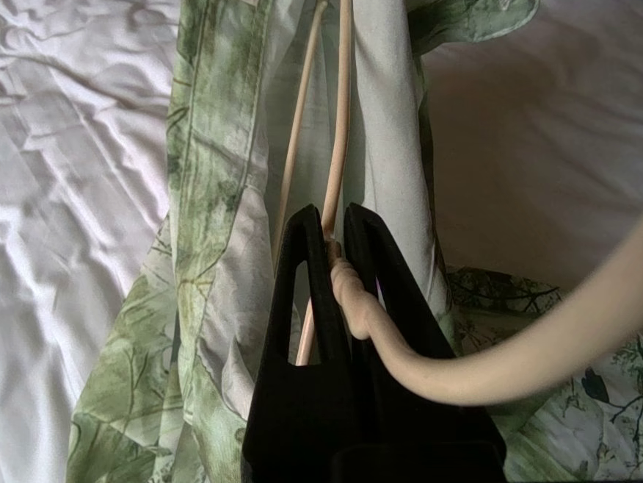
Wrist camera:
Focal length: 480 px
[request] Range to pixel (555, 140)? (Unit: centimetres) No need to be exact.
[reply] Approximately 42 centimetres.
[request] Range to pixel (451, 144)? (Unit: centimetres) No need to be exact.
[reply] Approximately 42 centimetres.
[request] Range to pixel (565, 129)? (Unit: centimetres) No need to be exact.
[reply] Approximately 43 centimetres.
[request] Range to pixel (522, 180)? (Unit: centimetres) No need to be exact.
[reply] Approximately 40 centimetres.
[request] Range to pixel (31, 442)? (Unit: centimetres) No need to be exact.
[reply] Approximately 30 centimetres.
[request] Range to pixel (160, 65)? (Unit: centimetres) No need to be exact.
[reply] Approximately 47 centimetres.
